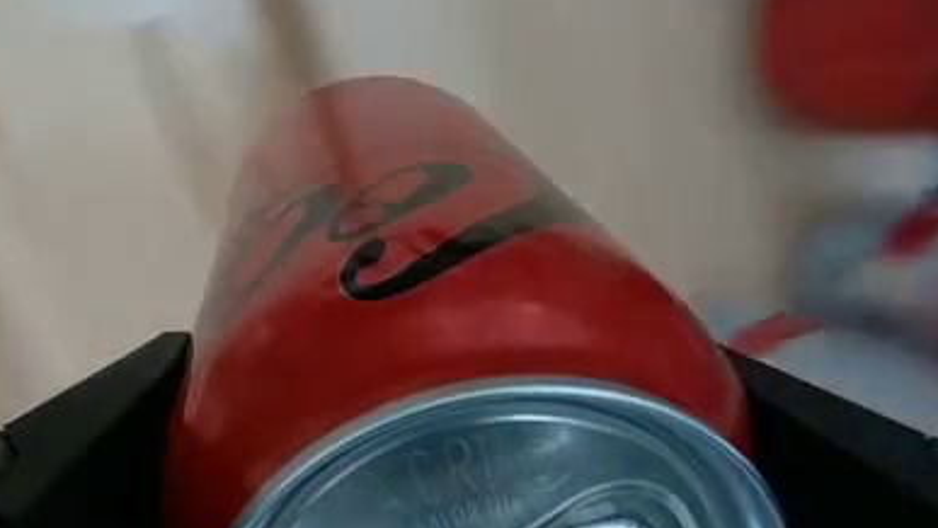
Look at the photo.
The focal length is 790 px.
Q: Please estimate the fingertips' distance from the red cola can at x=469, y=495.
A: The distance separating the red cola can at x=469, y=495 from the fingertips is 4.0 centimetres.
